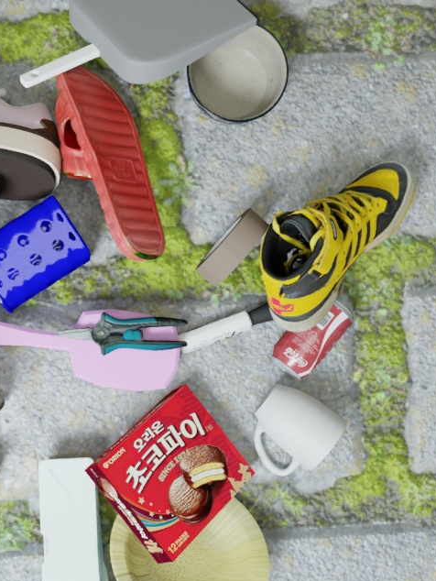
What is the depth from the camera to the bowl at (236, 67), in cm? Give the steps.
Edge pixels: (199, 106), (285, 54)
Real size across the line of sight ≈ 11.7 cm
Size in pixels = √((285 - 199)² + (106 - 54)²) = 100 px
Focal length ≈ 840 px
Distance from the camera = focal length × real size / size in pixels = 840 × 11.7 / 100 = 98.3 cm
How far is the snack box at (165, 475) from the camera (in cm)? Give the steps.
Edge pixels: (122, 520), (223, 431)
Real size across the line of sight ≈ 15.3 cm
Size in pixels = √((223 - 122)² + (520 - 431)²) = 135 px
Distance from the camera = focal length × real size / size in pixels = 840 × 15.3 / 135 = 95.2 cm
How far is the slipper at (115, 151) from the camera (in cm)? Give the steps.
Edge pixels: (81, 66), (130, 259)
Real size across the line of sight ≈ 22.6 cm
Size in pixels = √((130 - 81)² + (259 - 66)²) = 199 px
Distance from the camera = focal length × real size / size in pixels = 840 × 22.6 / 199 = 95.4 cm
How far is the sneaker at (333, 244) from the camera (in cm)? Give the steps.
Edge pixels: (403, 165), (274, 320)
Real size across the line of sight ≈ 22.4 cm
Size in pixels = √((403 - 274)² + (320 - 165)²) = 202 px
Distance from the camera = focal length × real size / size in pixels = 840 × 22.4 / 202 = 93.1 cm
